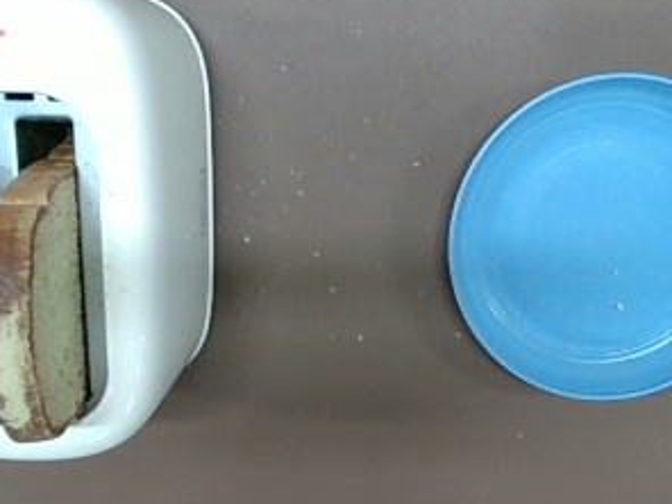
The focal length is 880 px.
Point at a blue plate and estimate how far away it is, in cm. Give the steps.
Position in the image: (614, 221)
Endpoints: (614, 76), (614, 398)
Span in pixels = 398 - 76 = 322 px
Physical span ≈ 19.8 cm
Distance = focal length * physical span / span in pixels = 880 * 19.8 / 322 = 54.1 cm
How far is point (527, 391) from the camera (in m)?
0.578
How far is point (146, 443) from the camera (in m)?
0.588
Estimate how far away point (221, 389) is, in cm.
57.9
